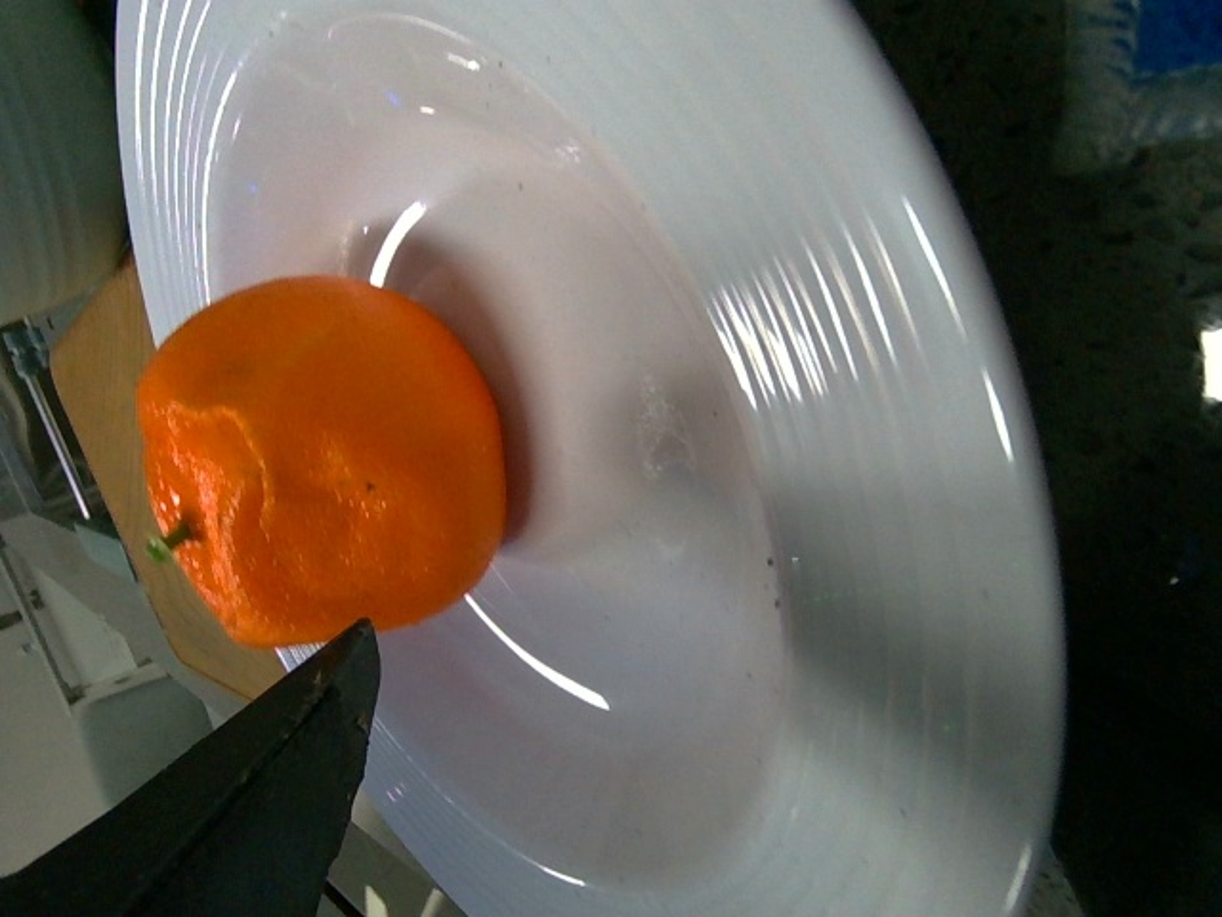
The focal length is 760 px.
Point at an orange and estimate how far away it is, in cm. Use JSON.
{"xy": [325, 463], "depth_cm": 12.2}
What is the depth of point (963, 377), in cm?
6.3
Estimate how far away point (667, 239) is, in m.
0.08
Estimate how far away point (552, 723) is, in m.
0.17
